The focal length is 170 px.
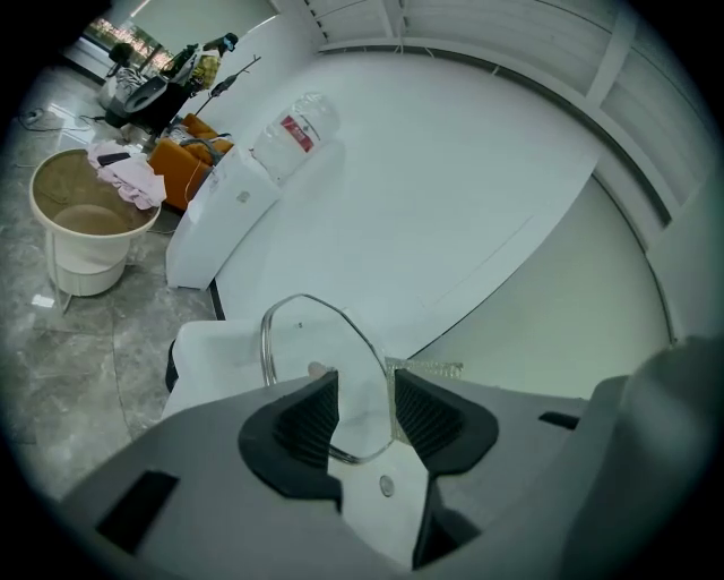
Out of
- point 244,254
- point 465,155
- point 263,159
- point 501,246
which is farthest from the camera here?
point 244,254

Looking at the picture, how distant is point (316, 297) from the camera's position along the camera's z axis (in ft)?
2.23

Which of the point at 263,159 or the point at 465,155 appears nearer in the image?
the point at 465,155

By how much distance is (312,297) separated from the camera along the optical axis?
665 millimetres

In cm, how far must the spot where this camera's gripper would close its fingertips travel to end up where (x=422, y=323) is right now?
47.6

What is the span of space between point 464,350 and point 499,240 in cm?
45.0

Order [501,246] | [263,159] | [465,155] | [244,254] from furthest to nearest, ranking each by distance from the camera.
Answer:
[244,254], [263,159], [465,155], [501,246]

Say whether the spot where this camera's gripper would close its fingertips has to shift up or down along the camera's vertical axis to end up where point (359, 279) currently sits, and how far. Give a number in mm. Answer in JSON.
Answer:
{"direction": "up", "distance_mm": 88}

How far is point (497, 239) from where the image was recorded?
499mm

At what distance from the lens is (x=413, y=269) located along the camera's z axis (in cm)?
57.8

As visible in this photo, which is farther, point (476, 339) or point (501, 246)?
point (476, 339)

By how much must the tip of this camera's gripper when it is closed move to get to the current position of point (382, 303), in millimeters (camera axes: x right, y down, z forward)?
(64, -3, 483)

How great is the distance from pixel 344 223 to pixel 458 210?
17.89 inches

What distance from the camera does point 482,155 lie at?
1.788 ft

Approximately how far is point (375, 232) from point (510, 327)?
2.284 ft

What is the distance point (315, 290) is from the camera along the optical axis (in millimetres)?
687

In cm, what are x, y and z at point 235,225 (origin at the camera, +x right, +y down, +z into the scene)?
(-68.7, -34.0, 77.5)

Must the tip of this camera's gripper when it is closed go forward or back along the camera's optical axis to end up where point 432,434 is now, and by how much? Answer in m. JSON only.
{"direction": "back", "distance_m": 0.048}

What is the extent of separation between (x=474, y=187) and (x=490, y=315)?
52.4cm

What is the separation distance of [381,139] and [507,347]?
1.14 m

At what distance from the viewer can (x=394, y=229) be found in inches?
24.43

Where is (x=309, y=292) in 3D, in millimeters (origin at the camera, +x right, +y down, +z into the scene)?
(-221, 18, 693)

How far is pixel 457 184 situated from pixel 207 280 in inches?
58.71

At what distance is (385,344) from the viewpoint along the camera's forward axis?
569 millimetres

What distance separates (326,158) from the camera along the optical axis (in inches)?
31.34

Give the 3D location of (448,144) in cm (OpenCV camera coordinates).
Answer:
(39.6, -66.4, 59.9)

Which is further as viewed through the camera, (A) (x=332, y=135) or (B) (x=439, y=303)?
(A) (x=332, y=135)
